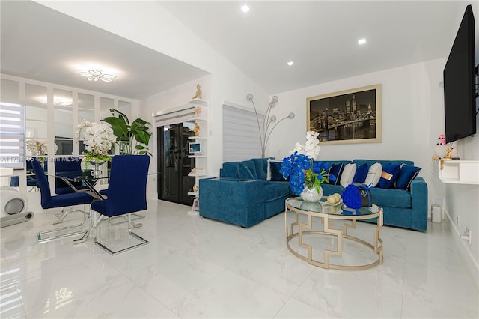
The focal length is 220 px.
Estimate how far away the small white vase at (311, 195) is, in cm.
237.5
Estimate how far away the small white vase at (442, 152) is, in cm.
271.6
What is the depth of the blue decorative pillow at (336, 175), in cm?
395.1
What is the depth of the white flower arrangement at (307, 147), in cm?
230.3
